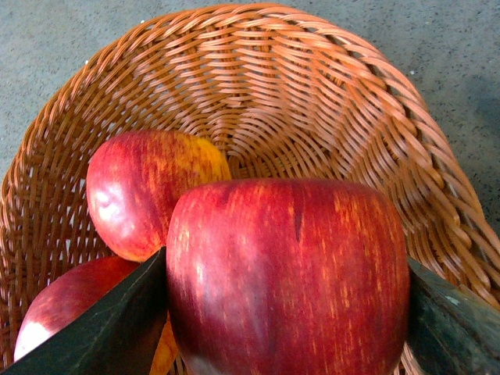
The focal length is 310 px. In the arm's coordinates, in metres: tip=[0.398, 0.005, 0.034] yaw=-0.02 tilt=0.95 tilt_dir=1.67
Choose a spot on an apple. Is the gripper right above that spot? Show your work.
Apple: at (289, 276)
Going straight down, the gripper lands at: (276, 257)
Error right in the image ~ 0.004 m
Error up in the image ~ -0.011 m
Image right, in the arm's axes = (cos(yaw), sin(yaw)) = (cos(-0.02), sin(-0.02)) = (1.000, -0.020)
Image up, in the arm's axes = (-sin(yaw), cos(yaw)) = (0.020, 1.000)
Move = error right * image right + error up * image up = 0.004 * (1.000, -0.020) + (-0.011) * (0.020, 1.000) = (0.004, -0.011) m
Target = tip + move = (0.398, 0.005) + (0.004, -0.011) = (0.402, -0.006) m
Length of the move = sqrt(0.004**2 + (-0.011)**2) = 0.012 m
Lined up (within 0.02 m)? 0.012 < 0.02, so yes
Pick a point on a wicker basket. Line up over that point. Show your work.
Wicker basket: at (294, 97)
Going straight down, the gripper lands at: (276, 257)
Error right in the image ~ 0.011 m
Error up in the image ~ 0.116 m
Image right, in the arm's axes = (cos(yaw), sin(yaw)) = (cos(-0.02), sin(-0.02)) = (1.000, -0.020)
Image up, in the arm's axes = (-sin(yaw), cos(yaw)) = (0.020, 1.000)
Move = error right * image right + error up * image up = 0.011 * (1.000, -0.020) + 0.116 * (0.020, 1.000) = (0.013, 0.116) m
Target = tip + move = (0.398, 0.005) + (0.013, 0.116) = (0.411, 0.121) m
Length of the move = sqrt(0.013**2 + 0.116**2) = 0.117 m
Lined up before the move (within 0.02 m)? 0.117 >= 0.02, so no
